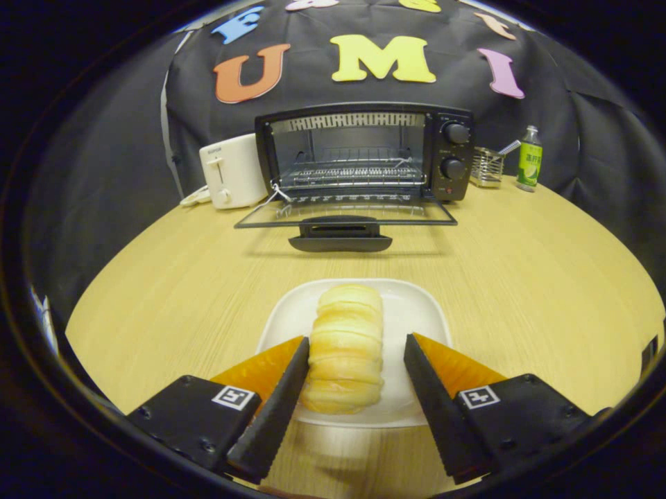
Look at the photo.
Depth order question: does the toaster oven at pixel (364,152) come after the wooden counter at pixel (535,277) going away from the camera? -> yes
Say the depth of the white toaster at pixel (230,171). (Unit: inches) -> Somewhere near 14.6 in.
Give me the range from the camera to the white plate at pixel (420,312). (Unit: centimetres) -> About 16.6 cm.
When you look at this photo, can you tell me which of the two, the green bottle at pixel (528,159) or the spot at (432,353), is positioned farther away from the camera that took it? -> I'd go with the green bottle at pixel (528,159).
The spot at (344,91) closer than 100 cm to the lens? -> yes
